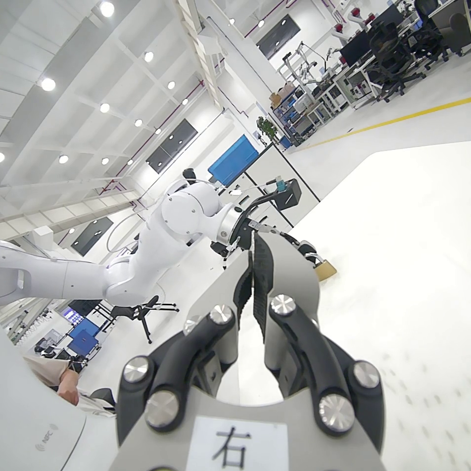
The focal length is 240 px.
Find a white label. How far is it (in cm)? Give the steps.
Pixel: (227, 448)
Edge pixels: (190, 445), (288, 454)
Span in the image = √((288 − 190)² + (454 − 445)²) = 98 px
Real span ≈ 2.2 cm
Depth = focal length × real span / span in the image = 240 × 2.2 / 98 = 5.4 cm
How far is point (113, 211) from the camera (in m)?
6.017
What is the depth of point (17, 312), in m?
4.830
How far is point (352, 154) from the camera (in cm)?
313.2
